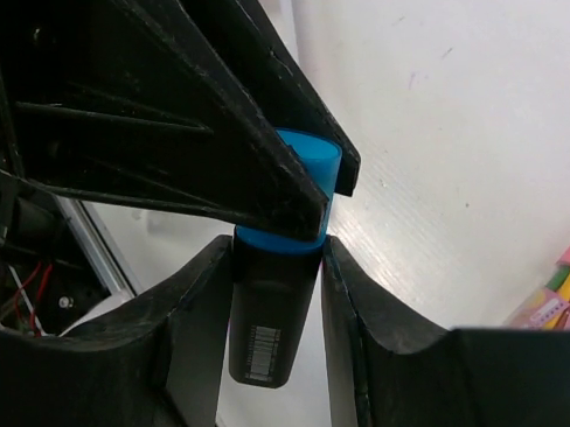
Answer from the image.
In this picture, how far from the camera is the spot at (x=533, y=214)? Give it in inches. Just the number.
15.2
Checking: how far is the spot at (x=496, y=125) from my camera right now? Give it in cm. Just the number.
41.4
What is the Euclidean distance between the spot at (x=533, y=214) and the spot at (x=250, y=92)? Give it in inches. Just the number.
13.5
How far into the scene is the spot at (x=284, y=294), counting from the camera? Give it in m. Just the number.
0.096
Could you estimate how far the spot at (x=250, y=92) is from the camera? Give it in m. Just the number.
0.124
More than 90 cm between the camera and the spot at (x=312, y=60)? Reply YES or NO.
NO
